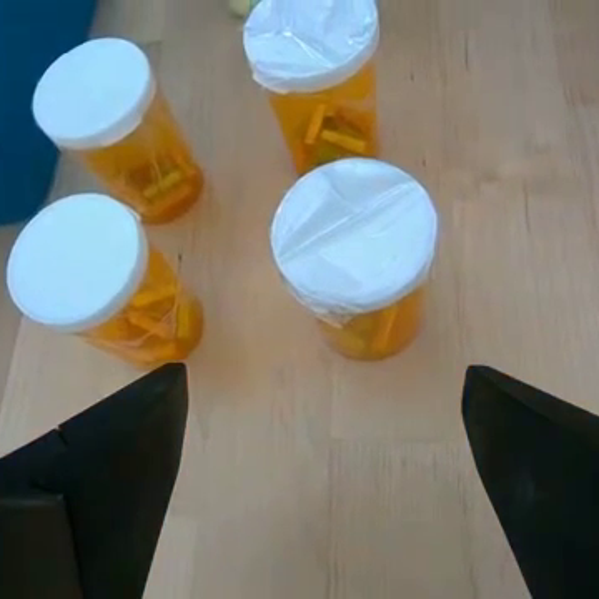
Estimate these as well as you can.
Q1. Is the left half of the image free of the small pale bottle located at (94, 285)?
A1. no

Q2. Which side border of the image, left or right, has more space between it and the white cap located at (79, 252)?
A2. right

